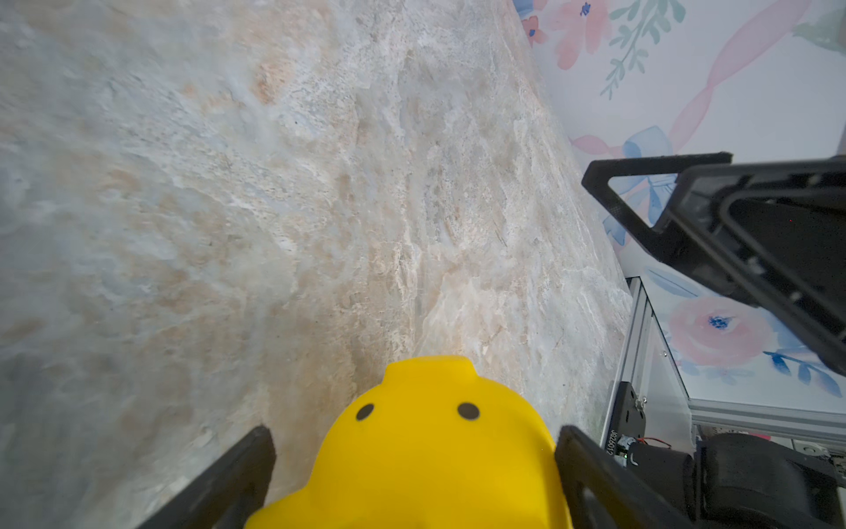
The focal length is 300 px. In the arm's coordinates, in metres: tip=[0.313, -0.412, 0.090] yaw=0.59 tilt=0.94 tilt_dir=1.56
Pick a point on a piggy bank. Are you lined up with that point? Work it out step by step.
Piggy bank: at (434, 457)
Where the gripper would land if lowered vertically: (417, 437)
Offset right in the image ≈ -0.004 m
Offset up in the image ≈ -0.002 m
Image right, in the arm's axes = (cos(yaw), sin(yaw)) = (cos(0.59), sin(0.59)) = (0.831, 0.556)
Image up, in the arm's axes = (-sin(yaw), cos(yaw)) = (-0.556, 0.831)
Move = offset right * image right + offset up * image up = -0.004 * (0.831, 0.556) + (-0.002) * (-0.556, 0.831) = (-0.002, -0.004) m
New position = tip + move = (0.313, -0.412) + (-0.002, -0.004) = (0.311, -0.416) m
Distance to move = sqrt((-0.002)^2 + (-0.004)^2) = 0.004 m
Lined up (within 0.02 m)? 0.004 < 0.02, so yes
